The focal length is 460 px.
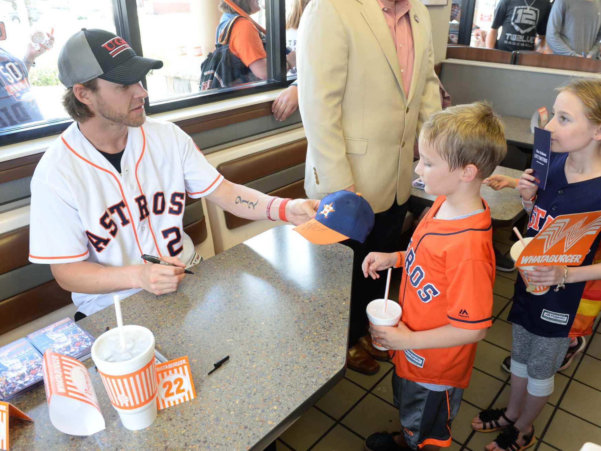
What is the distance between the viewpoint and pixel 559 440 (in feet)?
6.43

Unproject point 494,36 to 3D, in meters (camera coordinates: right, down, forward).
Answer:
(2.12, -2.06, 4.99)

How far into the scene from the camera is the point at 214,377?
3.59 feet

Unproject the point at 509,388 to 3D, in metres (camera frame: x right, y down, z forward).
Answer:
(1.03, 0.80, 2.25)

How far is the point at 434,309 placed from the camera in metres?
1.36

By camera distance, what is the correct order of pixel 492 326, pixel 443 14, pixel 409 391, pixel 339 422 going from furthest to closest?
pixel 443 14
pixel 492 326
pixel 339 422
pixel 409 391

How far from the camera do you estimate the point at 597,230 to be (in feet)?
4.55

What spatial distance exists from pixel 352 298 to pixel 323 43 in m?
1.19

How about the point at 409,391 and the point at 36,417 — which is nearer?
the point at 36,417

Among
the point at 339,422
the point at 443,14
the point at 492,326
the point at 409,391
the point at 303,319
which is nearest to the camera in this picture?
the point at 303,319

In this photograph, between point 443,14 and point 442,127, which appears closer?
point 442,127

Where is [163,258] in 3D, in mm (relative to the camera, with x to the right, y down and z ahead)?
(-438, 105, 1464)

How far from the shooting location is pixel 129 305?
1365 mm

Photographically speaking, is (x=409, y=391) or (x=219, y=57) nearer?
(x=409, y=391)

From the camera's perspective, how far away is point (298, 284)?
1.44 meters

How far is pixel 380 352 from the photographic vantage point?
2.38 m

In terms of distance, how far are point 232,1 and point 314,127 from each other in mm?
1296

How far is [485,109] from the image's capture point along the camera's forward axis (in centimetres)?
137

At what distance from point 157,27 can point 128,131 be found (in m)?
0.97

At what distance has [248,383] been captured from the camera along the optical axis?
1075mm

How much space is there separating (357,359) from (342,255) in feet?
3.03

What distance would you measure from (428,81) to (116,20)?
59.3 inches

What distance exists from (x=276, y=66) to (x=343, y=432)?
2180 millimetres
